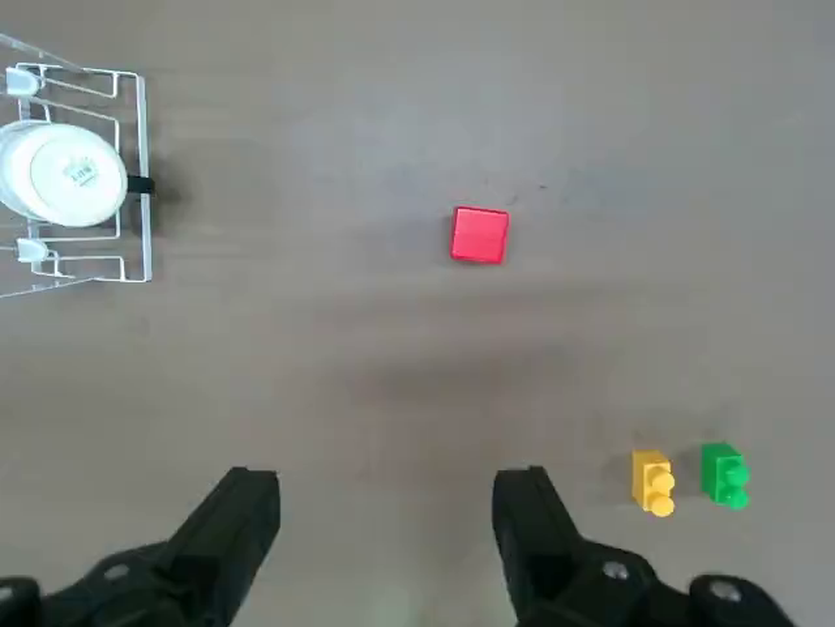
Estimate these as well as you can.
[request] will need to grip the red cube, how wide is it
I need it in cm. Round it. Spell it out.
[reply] six centimetres
